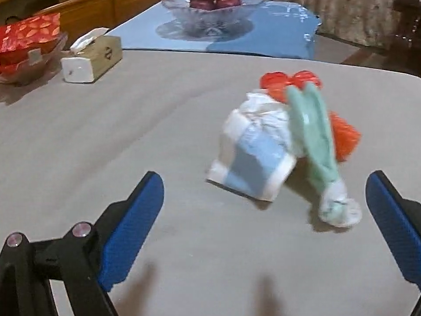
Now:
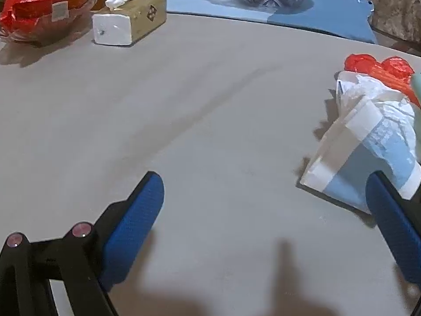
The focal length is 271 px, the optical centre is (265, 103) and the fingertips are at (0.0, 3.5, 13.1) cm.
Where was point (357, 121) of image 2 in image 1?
[230, 128]
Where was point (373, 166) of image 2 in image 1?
[247, 161]
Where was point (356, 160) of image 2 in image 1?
[240, 157]
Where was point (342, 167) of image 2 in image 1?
[232, 163]
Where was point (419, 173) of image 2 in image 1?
[288, 165]
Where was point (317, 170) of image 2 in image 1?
[217, 167]
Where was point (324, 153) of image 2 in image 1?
[219, 155]
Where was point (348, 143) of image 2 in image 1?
[230, 145]
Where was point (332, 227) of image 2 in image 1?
[232, 211]
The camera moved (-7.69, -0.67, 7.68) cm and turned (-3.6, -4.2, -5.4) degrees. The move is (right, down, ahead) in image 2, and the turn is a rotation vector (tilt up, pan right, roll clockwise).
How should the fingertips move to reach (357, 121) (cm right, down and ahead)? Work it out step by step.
Same point in image 1: (230, 128)
Lens distortion: small
With the camera's turn undone = (230, 128) rotated by (3.6, 4.2, 5.4) degrees = (249, 108)
Shift in x = 249 − 357 = -108 px
Pixels from centre = 249 − 265 = -16 px
Depth = (focal length × move right − pixels from centre × move ahead) / shift = (271 × (-7.69) − (-16) × 7.68) / (-108) = (-2083.99 − (-122.88)) / (-108) = -1961.11 / (-108) = 18.2 cm
Right of the camera ≈ 6.4 cm
Down from the camera ≈ 1.2 cm
Offset = (right, down, depth) − fingertips = (6.4, 1.2, 18.2) − (0.0, 3.5, 13.1) = (6.4, -2.3, 5.1) cm
Between the fingers? no
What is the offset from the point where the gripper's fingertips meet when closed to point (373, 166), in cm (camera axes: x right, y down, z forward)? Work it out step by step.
Same point in image 1: (247, 161)
Lens distortion: noticeable, but triangulation still works here
With the camera's turn undone = (247, 161) rotated by (3.6, 4.2, 5.4) degrees = (262, 142)
Shift in x = 262 − 373 = -111 px
Pixels from centre = 262 − 265 = -3 px
Depth = (focal length × move right − pixels from centre × move ahead) / shift = (271 × (-7.69) − (-3) × 7.68) / (-111) = (-2083.99 − (-23.04)) / (-111) = -2060.95 / (-111) = 18.6 cm
Right of the camera ≈ 8.0 cm
Down from the camera ≈ 4.7 cm
Offset = (right, down, depth) − fingertips = (8.0, 4.7, 18.6) − (0.0, 3.5, 13.1) = (8.0, 1.2, 5.5) cm
Between the fingers? no
